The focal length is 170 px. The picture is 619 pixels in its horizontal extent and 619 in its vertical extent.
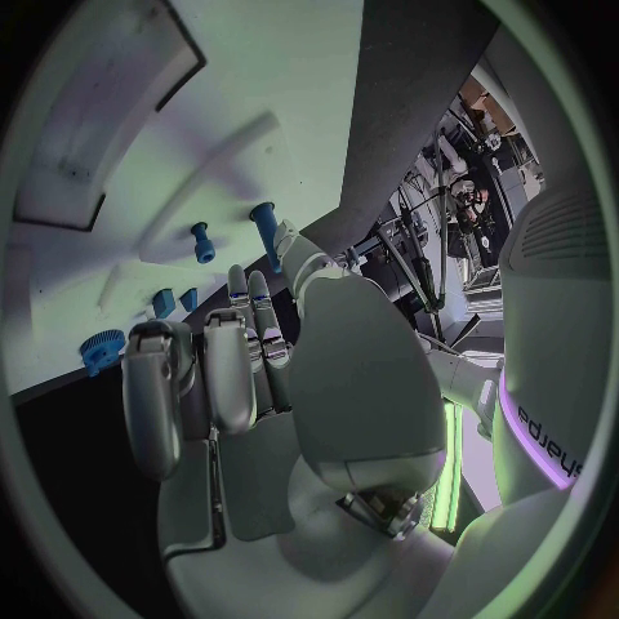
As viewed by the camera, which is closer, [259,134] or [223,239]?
[259,134]

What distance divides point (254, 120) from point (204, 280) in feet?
0.520

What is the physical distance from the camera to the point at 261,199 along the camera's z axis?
118 mm

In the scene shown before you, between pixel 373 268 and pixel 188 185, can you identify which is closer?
pixel 188 185

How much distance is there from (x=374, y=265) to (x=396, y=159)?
1376 mm

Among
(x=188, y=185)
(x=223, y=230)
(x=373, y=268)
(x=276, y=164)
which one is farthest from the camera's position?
(x=373, y=268)

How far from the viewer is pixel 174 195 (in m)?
0.069

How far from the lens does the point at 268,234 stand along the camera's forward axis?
0.396 ft

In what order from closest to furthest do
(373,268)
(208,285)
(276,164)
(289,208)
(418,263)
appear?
(276,164) → (289,208) → (208,285) → (418,263) → (373,268)

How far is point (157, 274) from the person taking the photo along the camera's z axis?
0.365 feet

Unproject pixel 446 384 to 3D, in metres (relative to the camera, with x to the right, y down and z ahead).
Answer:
(0.343, 0.148, 0.320)

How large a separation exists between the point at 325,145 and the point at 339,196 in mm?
97

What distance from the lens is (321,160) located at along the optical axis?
0.392ft

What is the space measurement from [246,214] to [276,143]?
0.175 feet

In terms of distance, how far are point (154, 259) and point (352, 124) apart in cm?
16.5

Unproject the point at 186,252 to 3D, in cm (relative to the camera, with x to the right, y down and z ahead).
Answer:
(-9.2, -3.5, 11.4)

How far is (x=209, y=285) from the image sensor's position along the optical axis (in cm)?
20.6

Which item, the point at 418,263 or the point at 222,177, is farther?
the point at 418,263

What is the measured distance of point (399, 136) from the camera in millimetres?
127

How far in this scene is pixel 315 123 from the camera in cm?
8.3

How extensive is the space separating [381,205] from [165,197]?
1.215ft

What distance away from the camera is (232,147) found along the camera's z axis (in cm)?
6.9

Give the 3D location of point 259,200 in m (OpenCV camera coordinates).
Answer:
(-0.034, -0.065, 0.118)
